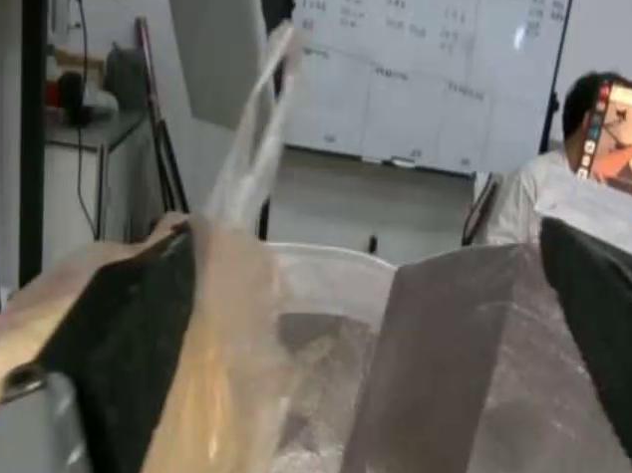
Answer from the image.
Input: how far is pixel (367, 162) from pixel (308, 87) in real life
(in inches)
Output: About 18.4in apart.
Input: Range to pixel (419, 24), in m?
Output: Roughly 2.652m from the viewpoint.
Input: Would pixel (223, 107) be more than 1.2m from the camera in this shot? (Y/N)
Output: Y.
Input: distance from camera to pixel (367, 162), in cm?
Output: About 277.7cm from the camera.
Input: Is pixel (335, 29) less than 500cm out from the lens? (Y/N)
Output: Y.
